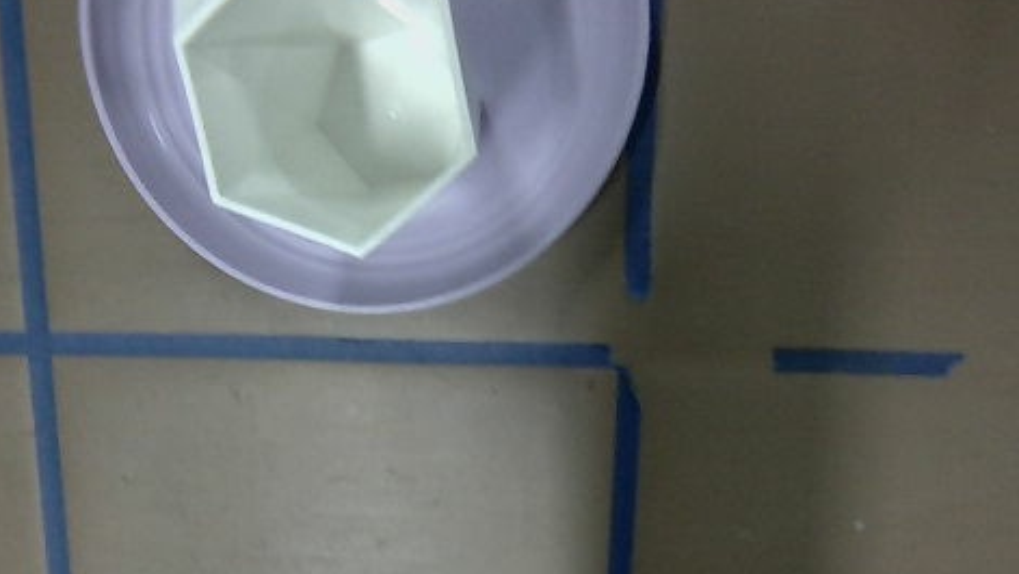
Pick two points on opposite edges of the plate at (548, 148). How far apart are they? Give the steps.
Actual size: about 19.7 cm
Opposite edges: (91, 89), (641, 89)
Size in the image = 641 - 91 = 550 px
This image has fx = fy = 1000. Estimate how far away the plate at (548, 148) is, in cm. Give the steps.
Distance from the camera = focal length * actual size / size in the image = 1000 * 19.7 / 550 = 35.8 cm
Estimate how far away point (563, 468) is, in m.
0.41
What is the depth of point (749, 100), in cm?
37.3
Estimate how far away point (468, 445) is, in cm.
40.9
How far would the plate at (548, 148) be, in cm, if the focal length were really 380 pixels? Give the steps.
Distance from the camera = focal length * actual size / size in the image = 380 * 19.7 / 550 = 13.6 cm
